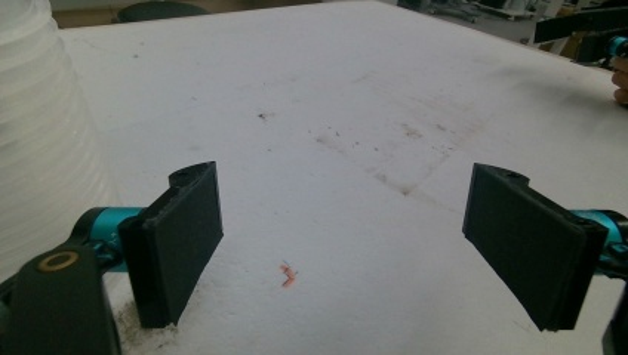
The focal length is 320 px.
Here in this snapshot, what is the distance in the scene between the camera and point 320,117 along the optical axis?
0.825ft

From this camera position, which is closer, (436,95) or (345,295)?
(345,295)

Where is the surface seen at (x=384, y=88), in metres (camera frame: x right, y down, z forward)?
(0.068, -0.088, 0.314)

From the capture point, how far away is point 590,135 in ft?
0.970

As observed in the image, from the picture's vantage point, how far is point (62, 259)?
61mm

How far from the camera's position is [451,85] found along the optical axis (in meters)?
0.346

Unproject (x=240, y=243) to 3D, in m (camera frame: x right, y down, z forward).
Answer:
(-0.034, 0.030, 0.149)

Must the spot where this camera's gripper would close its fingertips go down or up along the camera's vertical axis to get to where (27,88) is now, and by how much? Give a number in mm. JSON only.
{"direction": "up", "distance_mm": 30}

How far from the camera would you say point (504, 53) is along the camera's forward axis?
0.479 metres

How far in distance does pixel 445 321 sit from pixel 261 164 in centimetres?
12.7

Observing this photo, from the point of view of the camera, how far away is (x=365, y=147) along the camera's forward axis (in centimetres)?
22.7

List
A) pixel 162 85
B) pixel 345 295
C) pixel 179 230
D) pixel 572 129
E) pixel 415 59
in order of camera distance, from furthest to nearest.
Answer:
1. pixel 415 59
2. pixel 572 129
3. pixel 162 85
4. pixel 345 295
5. pixel 179 230

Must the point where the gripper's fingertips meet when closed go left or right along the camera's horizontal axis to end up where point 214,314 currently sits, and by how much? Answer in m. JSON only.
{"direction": "left", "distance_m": 0.048}

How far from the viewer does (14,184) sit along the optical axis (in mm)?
82

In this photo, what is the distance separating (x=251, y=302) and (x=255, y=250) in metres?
0.026

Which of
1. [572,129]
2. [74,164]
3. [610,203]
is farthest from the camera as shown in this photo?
[572,129]

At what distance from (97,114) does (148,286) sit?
7.70 inches

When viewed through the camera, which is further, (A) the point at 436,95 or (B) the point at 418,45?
(B) the point at 418,45

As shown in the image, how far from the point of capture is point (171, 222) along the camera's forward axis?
2.82 inches

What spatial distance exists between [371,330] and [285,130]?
146 millimetres

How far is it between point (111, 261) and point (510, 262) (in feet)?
0.318

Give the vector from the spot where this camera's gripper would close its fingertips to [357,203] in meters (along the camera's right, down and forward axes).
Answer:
(0.015, 0.007, 0.068)

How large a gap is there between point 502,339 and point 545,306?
0.241 feet

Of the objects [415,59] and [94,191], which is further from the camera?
[415,59]

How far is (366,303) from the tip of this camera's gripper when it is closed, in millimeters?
51

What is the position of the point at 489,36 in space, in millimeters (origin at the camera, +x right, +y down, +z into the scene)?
(306, -248, 558)

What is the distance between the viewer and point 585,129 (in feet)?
1.006
